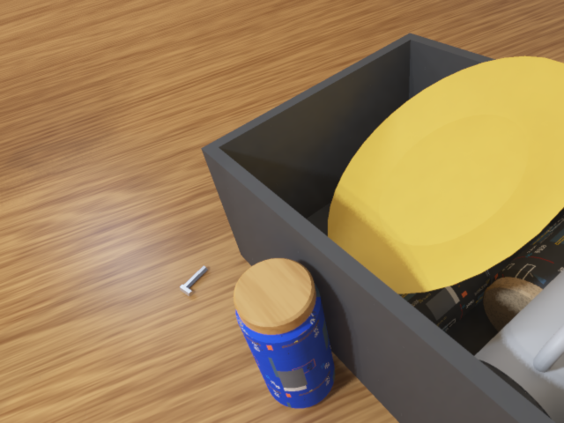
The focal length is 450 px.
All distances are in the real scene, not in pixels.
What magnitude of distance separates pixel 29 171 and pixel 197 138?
30.8 centimetres

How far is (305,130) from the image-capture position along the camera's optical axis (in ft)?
1.671

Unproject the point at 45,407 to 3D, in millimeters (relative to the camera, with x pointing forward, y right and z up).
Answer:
(469, -247, -205)

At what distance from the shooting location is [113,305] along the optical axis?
0.549 m

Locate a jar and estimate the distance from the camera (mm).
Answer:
(285,330), 327 mm

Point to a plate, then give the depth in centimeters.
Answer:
[456,176], 39.5 centimeters

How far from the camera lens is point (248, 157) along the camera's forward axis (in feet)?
1.569

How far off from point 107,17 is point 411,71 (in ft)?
3.552

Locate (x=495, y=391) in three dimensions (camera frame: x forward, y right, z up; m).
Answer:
(0.242, 0.115, -0.097)

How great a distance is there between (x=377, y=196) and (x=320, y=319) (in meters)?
0.163

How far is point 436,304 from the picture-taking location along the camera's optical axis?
0.404m

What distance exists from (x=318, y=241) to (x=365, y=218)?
0.406ft

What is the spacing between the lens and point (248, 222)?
45.4cm

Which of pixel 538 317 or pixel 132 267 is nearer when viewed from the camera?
pixel 538 317

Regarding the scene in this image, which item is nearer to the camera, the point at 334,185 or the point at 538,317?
the point at 538,317

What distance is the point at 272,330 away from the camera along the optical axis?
0.324 metres

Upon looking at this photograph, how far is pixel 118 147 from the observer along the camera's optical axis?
2.629 feet

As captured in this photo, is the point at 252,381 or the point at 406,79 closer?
the point at 252,381

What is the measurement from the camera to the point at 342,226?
1.489ft

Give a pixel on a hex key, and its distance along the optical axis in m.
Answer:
[192, 281], 0.546 m
